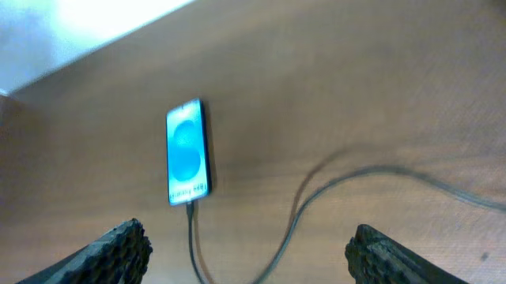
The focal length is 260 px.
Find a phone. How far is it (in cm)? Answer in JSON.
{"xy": [188, 172], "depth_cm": 37.7}
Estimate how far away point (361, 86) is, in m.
0.309
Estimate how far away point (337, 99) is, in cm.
31.8
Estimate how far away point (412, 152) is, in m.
0.264
